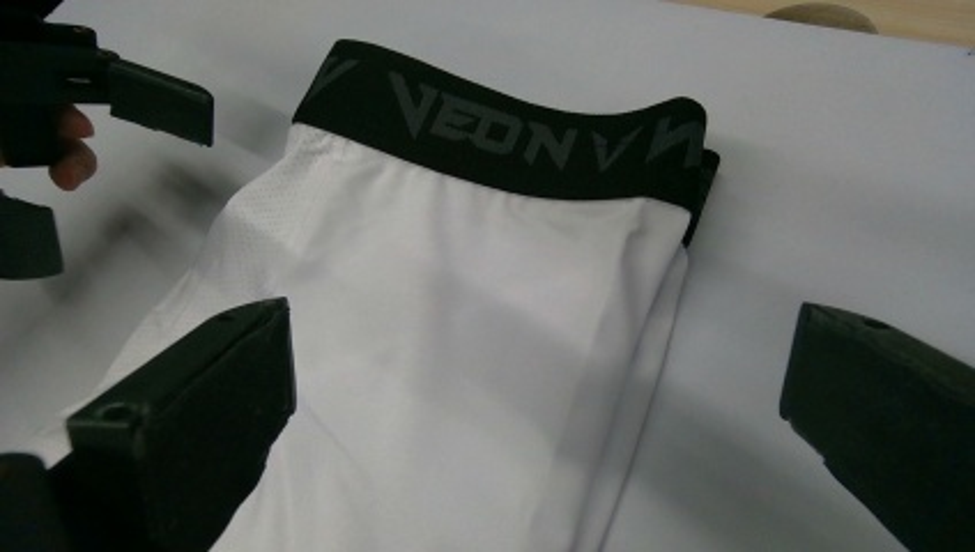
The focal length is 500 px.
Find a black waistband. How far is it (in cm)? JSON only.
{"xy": [523, 148], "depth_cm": 16.6}
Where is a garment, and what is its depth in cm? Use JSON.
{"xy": [461, 224], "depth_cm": 16.6}
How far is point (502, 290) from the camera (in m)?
0.16
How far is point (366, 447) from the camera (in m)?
0.16
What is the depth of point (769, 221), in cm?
15.4
